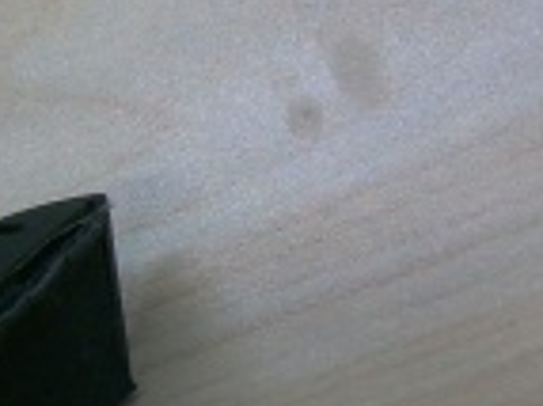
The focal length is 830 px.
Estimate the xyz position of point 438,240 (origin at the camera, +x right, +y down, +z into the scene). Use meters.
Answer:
(0.020, 0.005, 0.098)

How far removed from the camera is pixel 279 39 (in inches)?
4.25

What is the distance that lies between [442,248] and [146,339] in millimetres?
37

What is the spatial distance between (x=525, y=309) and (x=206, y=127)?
0.149 ft

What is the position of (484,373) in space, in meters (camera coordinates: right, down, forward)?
(0.025, 0.020, 0.093)

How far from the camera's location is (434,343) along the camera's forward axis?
0.095 m

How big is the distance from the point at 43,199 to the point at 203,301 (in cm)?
2.4

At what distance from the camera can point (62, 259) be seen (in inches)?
3.19

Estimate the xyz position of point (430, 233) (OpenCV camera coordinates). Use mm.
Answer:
(19, 4, 98)

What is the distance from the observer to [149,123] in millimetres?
109

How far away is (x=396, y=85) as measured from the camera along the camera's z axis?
0.103 metres

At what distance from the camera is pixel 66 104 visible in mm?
112

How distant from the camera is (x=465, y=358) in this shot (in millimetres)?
94

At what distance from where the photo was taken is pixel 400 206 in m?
0.100

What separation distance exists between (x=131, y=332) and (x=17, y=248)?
0.026m

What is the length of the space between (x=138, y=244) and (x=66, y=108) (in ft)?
0.068

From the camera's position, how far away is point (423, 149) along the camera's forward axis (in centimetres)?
10.1
